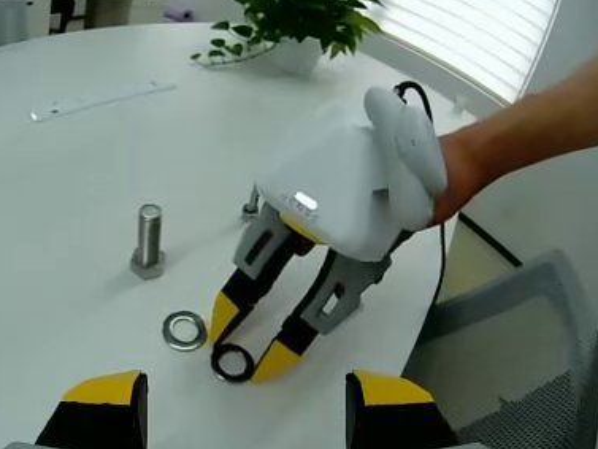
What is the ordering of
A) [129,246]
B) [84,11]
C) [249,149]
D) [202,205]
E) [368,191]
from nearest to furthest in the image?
1. [368,191]
2. [129,246]
3. [202,205]
4. [249,149]
5. [84,11]

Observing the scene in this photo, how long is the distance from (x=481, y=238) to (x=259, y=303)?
8.525 feet

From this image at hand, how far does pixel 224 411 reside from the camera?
0.211m

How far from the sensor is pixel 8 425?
13.0 cm

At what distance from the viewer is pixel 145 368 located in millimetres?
212

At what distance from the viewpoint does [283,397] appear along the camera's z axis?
236mm

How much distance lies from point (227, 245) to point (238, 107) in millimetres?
371

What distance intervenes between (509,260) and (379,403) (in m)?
2.824

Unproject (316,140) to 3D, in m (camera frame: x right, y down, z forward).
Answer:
(0.008, -0.037, 0.144)

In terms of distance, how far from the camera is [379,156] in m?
0.137

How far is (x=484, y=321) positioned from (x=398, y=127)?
28.5cm

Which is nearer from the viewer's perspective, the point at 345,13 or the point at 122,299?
the point at 122,299

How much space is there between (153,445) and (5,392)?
4.57 inches

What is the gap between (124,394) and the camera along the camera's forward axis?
3.22 inches

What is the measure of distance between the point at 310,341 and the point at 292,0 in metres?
0.895

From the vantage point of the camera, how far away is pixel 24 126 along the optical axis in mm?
364

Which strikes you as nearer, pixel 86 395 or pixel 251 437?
pixel 86 395

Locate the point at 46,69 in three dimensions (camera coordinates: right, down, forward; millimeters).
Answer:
(-545, -361, 534)

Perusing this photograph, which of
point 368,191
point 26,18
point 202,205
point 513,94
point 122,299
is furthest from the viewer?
point 513,94

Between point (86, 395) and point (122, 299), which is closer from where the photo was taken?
point (86, 395)

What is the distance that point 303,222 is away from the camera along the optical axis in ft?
0.467

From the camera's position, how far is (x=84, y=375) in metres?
0.187

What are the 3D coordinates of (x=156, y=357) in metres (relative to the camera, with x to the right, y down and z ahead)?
(-0.104, 0.101, 0.222)
